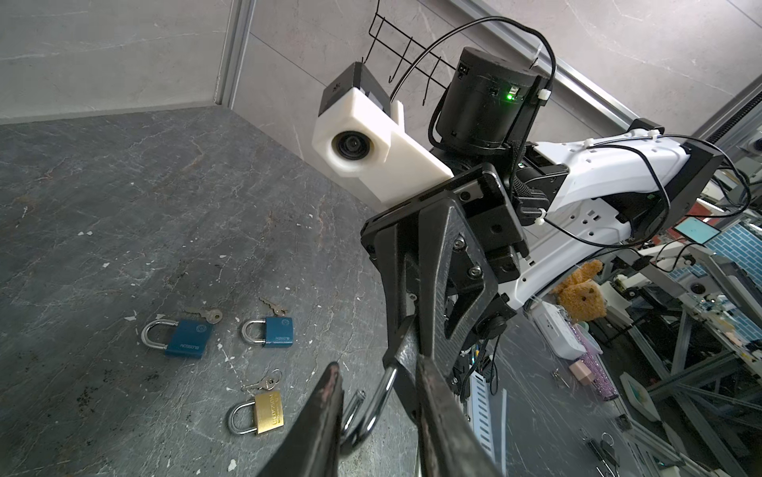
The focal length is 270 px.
Which horizontal side of the robot's hand does the lock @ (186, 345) occupy in the photo?
A. right
B. left
B.

Does the brass padlock fall inside a 55 centimeters radius around the gripper's fingertips?
A. Yes
B. No
A.

Would going 20 centimeters forward leave the gripper's fingertips short of the lock?
A. Yes
B. No
B.

